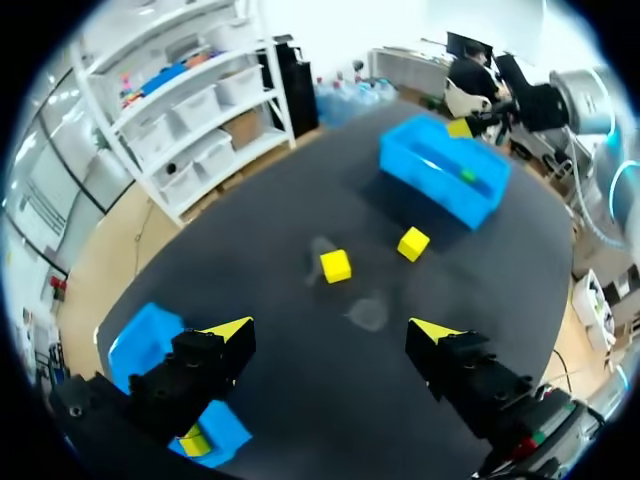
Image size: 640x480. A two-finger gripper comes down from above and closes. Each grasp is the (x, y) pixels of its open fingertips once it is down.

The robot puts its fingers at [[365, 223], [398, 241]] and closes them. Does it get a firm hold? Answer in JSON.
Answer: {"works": false, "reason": "finger_hits_object"}

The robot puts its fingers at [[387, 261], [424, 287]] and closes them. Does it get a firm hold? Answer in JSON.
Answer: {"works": false, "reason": "misses"}

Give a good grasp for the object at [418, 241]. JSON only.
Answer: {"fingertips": [[397, 237], [426, 259]]}

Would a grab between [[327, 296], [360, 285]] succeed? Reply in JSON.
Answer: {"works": false, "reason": "misses"}

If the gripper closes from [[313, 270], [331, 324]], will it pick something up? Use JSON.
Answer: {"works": false, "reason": "slips"}

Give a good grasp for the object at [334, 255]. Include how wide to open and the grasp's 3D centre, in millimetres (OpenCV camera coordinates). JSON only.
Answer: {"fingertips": [[317, 274], [354, 264]], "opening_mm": 53, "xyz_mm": [9, 34, 283]}

